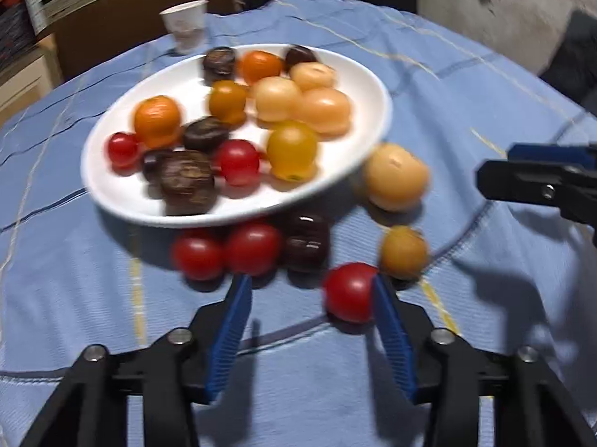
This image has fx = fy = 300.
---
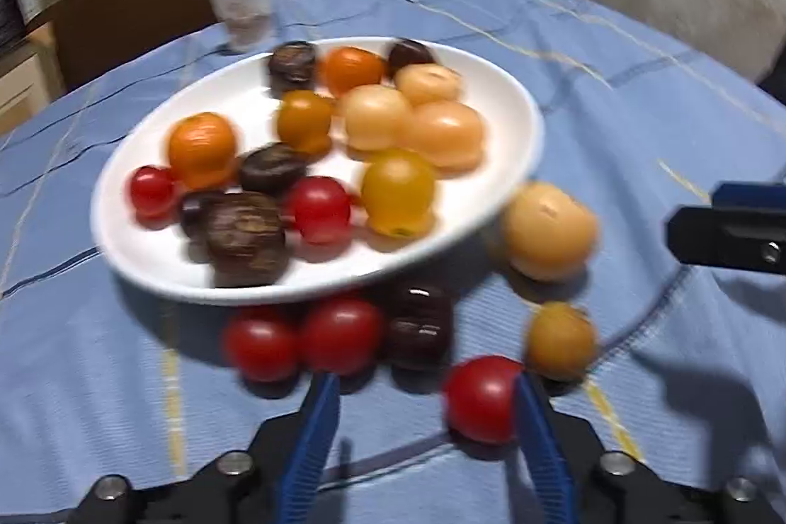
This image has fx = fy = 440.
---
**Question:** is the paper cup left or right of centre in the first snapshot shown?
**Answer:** left

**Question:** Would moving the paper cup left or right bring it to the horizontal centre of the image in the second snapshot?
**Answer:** right

